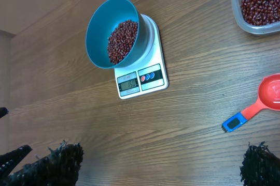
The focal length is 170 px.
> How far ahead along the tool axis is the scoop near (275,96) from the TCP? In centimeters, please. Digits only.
20.0
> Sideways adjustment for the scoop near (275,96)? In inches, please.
7.8 to the right
